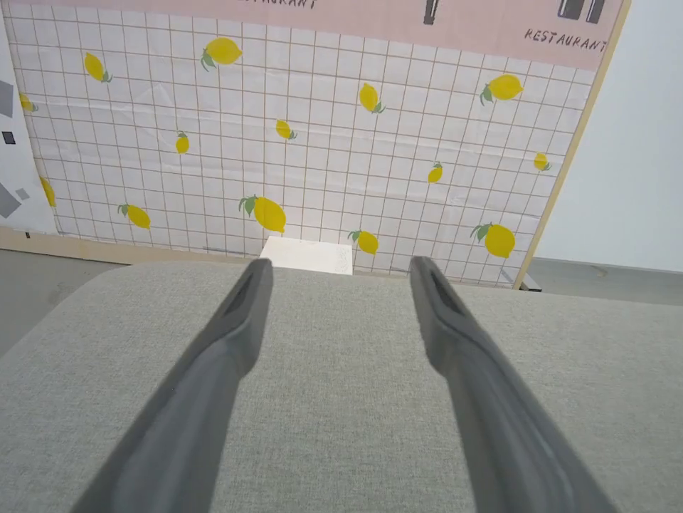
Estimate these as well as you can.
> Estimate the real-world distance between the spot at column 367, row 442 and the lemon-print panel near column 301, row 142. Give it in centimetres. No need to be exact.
approx 70 centimetres
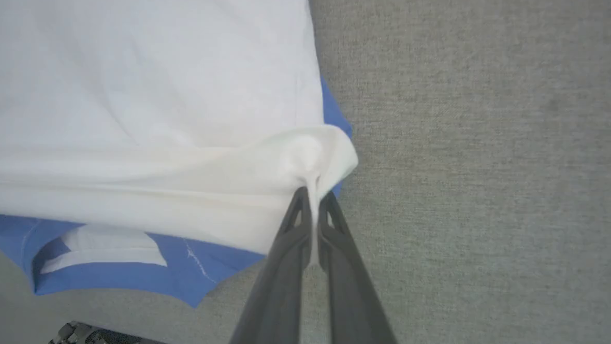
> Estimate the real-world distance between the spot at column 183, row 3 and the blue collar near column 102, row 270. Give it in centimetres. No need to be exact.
approx 17 centimetres
